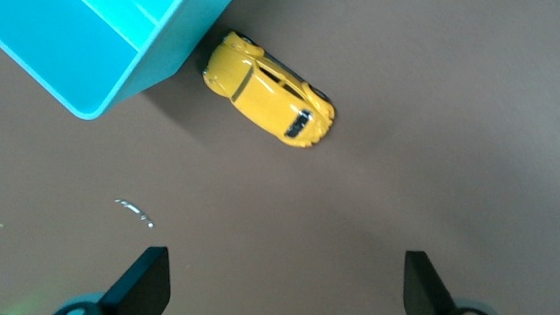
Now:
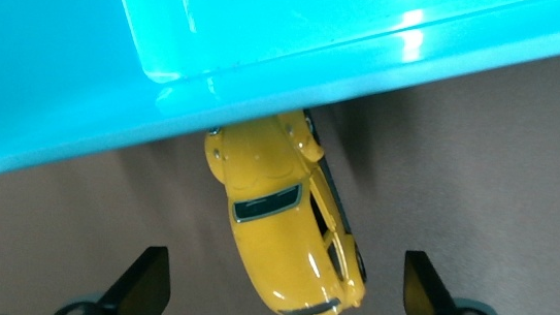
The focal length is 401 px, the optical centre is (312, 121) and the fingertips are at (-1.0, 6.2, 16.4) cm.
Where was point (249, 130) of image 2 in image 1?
[219, 59]
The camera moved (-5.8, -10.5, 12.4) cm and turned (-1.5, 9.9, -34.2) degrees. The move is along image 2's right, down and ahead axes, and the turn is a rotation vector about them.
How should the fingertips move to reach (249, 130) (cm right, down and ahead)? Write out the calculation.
In image 1: (219, 59)
Lens distortion: small
Without the rotation = (219, 59) rotated by (1.5, -9.9, 34.2) degrees = (204, -19)
Disparity in y = -19 - 130 = -149 px
Pixels from centre = -19 - 121 = -140 px
Depth = (focal length * move down - pixels from centre * move ahead) / disparity = (401 * (-10.5) - (-140) * 12.4) / (-149) = (-4210.5 - (-1736)) / (-149) = -2474.5 / (-149) = 16.6 cm
Right of the camera = (x - centre x) * depth / focal length = (249 - 312) * 16.6 / 401 = -2.6 cm
Down from the camera = (y - centre y) * depth / focal length = (130 - 121) * 16.6 / 401 = 0.4 cm
From the fingertips = (right, down, depth) - fingertips = (-2.6, 0.4, 16.6) - (-1.0, 6.2, 16.4) = (-1.6, -5.8, 0.2) cm
Between the fingers? no
